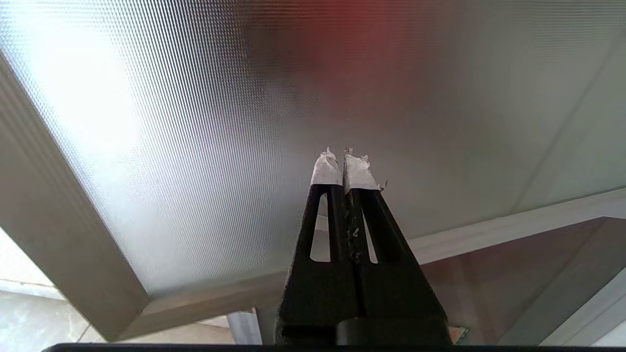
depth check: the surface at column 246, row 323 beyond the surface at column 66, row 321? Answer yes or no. no
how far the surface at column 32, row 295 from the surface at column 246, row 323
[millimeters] 1068 mm
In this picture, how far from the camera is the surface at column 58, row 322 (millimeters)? 1128 mm
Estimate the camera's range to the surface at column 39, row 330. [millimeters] 1111 mm
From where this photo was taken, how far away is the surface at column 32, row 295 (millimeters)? 1197 mm
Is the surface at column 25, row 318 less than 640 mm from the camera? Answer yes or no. no
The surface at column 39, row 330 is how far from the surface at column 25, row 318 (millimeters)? 89 mm
